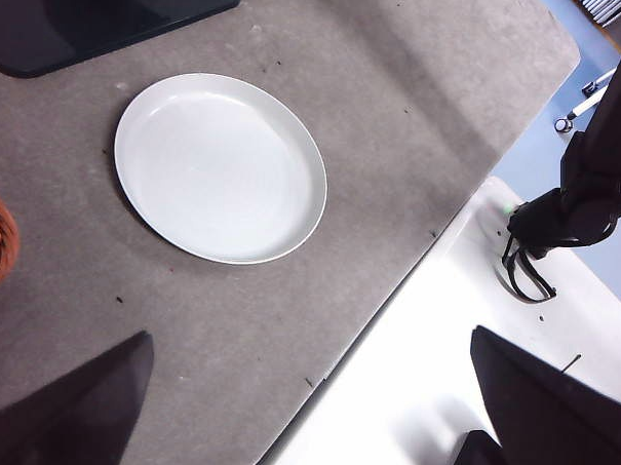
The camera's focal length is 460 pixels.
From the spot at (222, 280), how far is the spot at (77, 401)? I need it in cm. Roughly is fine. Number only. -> 29
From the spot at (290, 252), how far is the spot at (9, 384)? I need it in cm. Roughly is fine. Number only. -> 23
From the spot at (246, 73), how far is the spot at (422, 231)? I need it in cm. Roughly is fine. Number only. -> 25
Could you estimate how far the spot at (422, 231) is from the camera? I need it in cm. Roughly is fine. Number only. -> 50
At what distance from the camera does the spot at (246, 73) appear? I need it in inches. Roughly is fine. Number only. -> 19
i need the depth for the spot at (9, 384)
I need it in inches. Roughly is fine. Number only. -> 12
